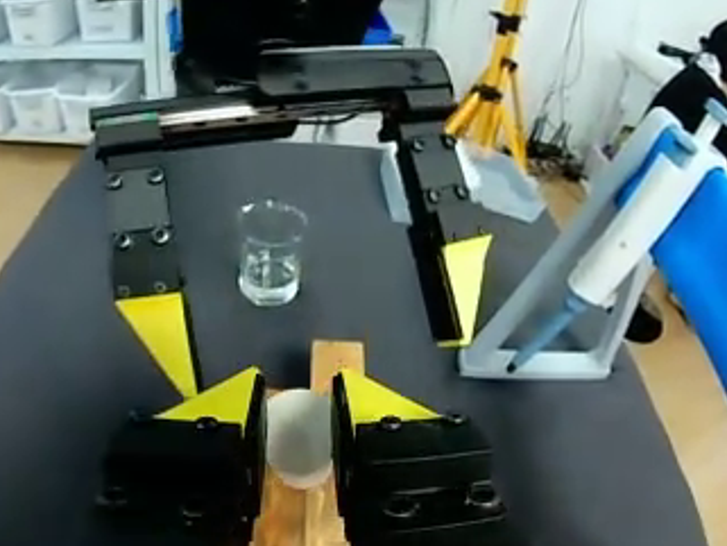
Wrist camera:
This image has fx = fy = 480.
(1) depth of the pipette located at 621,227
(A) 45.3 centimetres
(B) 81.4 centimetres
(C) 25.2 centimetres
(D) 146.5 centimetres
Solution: (C)
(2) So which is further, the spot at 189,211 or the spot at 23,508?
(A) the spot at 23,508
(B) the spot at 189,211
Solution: (B)
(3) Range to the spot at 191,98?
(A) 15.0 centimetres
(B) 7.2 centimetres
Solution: (A)
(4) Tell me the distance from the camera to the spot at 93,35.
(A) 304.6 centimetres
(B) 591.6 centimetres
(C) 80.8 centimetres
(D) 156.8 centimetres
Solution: (D)
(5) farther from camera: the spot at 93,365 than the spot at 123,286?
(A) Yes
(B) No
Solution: (A)
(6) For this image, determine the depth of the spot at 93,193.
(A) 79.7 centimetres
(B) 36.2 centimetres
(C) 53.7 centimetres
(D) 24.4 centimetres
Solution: (C)
